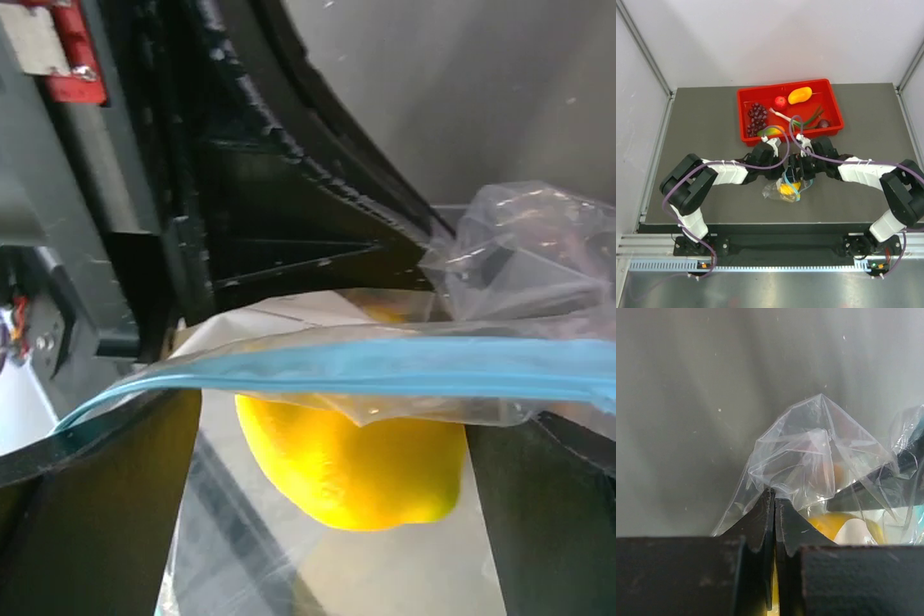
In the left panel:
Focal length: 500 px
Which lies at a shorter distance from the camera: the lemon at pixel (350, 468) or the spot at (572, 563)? Closer: the spot at (572, 563)
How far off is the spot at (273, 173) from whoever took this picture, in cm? It's 11.2 centimeters away.
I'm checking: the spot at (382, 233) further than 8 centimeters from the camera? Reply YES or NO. YES
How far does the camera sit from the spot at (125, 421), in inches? It's roughly 4.0 inches from the lens.
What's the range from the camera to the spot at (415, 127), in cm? Looks like 17.1 centimeters.
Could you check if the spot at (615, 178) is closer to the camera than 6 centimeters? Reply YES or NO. NO
